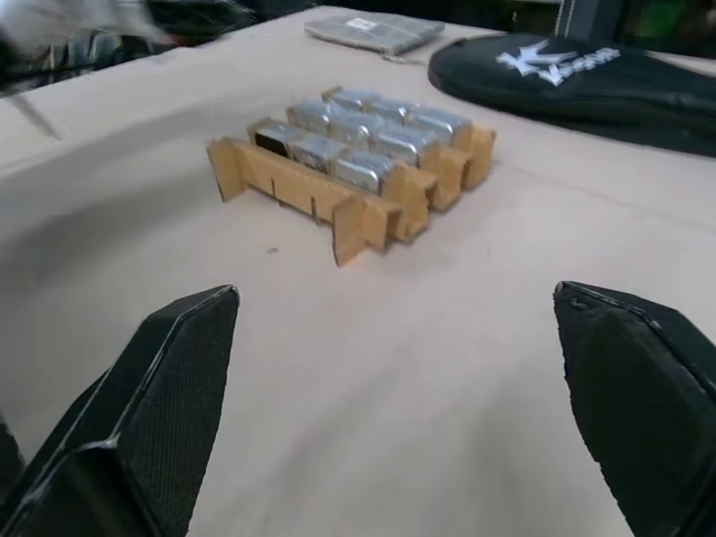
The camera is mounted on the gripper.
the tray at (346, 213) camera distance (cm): 28.4
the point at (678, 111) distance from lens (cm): 38.1
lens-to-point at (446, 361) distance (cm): 23.6
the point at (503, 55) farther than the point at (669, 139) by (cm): 12.9
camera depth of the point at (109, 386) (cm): 6.2
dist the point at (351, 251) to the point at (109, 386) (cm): 24.5
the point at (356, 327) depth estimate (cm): 26.1
